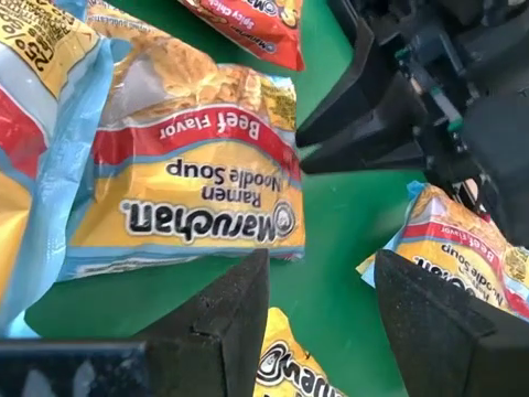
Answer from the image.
What move in the gripper's own frame would carry the fingertips to the yellow Creamy Chicken packet near (291, 376), in centimeters? Count right and up and forward as positive. [-1.0, -8.3, 3.6]
For alignment with the orange Maruchan packet near (259, 22), would you move the gripper left or right? left
lateral offset of the beef-flavor ramen packet near (24, 65) from the gripper fingers, in centimeters? Use signs: + is right. -8.5
